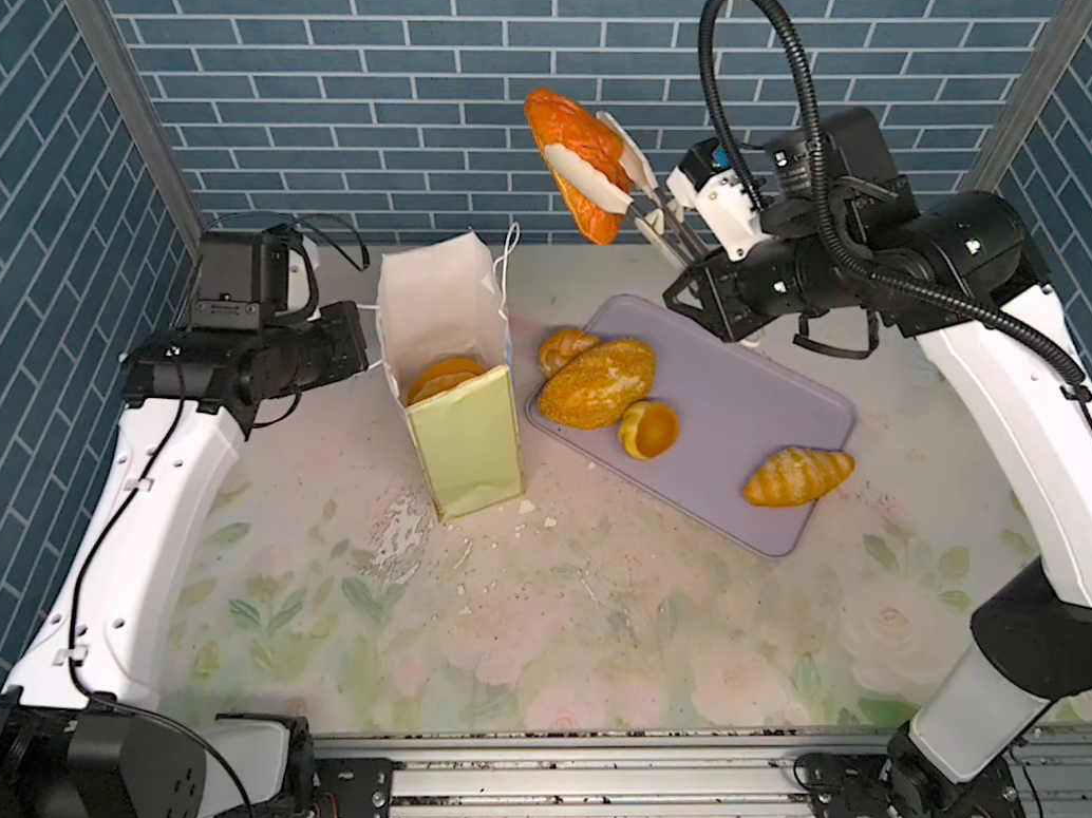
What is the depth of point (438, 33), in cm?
100.6
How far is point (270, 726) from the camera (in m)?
0.64
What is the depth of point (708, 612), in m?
0.88
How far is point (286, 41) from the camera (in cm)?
100.5
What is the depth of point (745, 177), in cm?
57.6
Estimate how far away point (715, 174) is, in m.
0.58
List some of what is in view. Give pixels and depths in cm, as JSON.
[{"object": "white green paper bag", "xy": [444, 300], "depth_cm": 93.2}, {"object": "small golden roll", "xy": [558, 350], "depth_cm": 104.3}]
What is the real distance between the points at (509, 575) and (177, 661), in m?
0.37
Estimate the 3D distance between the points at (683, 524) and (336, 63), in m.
0.75
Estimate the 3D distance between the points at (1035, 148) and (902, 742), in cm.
82.4
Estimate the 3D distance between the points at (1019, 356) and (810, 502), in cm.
56.1
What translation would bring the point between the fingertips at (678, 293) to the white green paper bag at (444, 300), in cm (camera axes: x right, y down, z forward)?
-23.9, 0.0, 24.7
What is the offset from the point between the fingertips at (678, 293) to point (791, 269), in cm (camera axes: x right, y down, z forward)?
5.8, -1.3, -13.3
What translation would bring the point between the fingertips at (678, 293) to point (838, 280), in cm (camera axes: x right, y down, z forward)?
7.5, -0.4, -17.4
